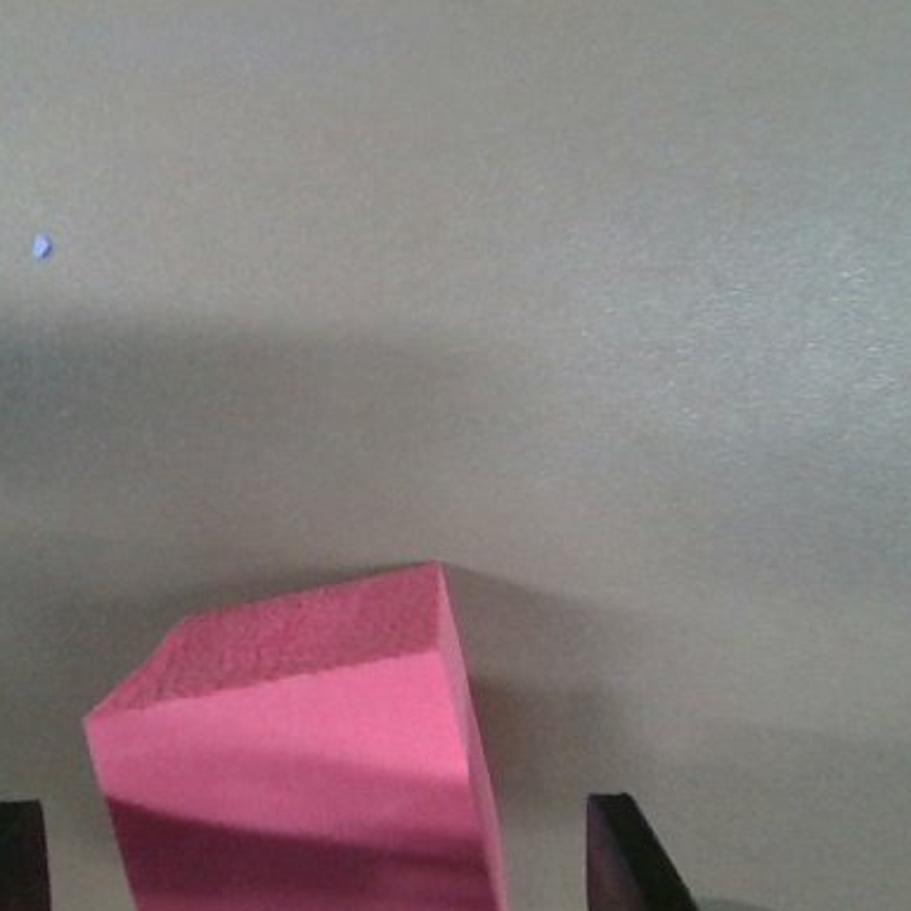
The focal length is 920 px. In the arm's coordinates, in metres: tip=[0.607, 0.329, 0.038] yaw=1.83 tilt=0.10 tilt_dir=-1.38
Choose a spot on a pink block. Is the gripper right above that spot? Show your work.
Pink block: at (292, 772)
Where the gripper would land: (318, 808)
Offset right in the picture ≈ -0.002 m
Offset up in the picture ≈ 0.014 m
Picture right, in the arm's axes = (cos(yaw), sin(yaw)) = (cos(1.83), sin(1.83)) = (-0.256, 0.967)
Picture up, in the arm's axes = (-sin(yaw), cos(yaw)) = (-0.967, -0.256)
Move = offset right × picture right + offset up × picture up = -0.002 × (-0.256, 0.967) + 0.014 × (-0.967, -0.256) = (-0.013, -0.006) m
Goal = tip + move = (0.607, 0.329) + (-0.013, -0.006) = (0.594, 0.323) m
Distance to move = √((-0.013)² + (-0.006)²) = 0.014 m
Lined up (within 0.02 m)? 0.014 < 0.02, so yes
